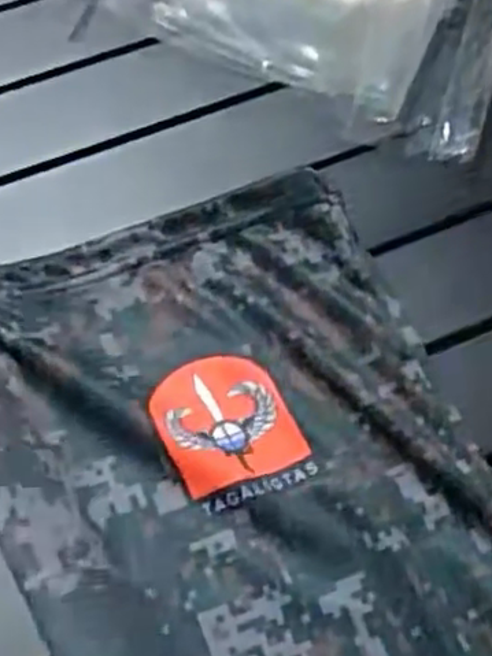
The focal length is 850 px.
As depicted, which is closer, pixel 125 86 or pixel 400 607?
pixel 400 607

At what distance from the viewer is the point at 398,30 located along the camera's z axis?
483mm

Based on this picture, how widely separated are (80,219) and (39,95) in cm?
7.2

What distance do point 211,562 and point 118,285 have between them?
141 mm

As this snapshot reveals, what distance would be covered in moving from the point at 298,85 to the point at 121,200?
11.4cm

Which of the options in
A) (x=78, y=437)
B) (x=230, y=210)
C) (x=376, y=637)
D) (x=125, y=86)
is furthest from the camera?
(x=125, y=86)

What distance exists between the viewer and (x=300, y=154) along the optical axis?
44.8 centimetres

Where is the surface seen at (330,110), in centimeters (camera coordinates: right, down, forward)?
(4.5, -11.5, 45.7)

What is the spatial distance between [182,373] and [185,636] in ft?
0.38

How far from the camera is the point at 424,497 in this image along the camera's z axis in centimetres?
35.6

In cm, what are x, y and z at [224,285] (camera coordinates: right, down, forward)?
(-1.0, -2.0, 40.8)

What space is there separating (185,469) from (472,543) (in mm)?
123

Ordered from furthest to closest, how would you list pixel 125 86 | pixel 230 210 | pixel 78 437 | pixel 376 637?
pixel 125 86, pixel 230 210, pixel 78 437, pixel 376 637

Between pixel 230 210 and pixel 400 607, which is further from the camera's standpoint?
pixel 230 210

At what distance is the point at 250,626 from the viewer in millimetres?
335

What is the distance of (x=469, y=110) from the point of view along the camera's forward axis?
17.96 inches

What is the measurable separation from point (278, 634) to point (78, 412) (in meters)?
0.13

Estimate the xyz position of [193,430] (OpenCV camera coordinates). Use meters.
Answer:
(-0.023, 0.045, 0.372)

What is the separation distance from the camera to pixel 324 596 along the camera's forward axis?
33.9 cm

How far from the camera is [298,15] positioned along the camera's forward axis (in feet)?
1.62

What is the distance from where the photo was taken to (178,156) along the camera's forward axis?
1.494ft

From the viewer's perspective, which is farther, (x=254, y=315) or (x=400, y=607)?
(x=254, y=315)

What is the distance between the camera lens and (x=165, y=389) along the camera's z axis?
379 millimetres
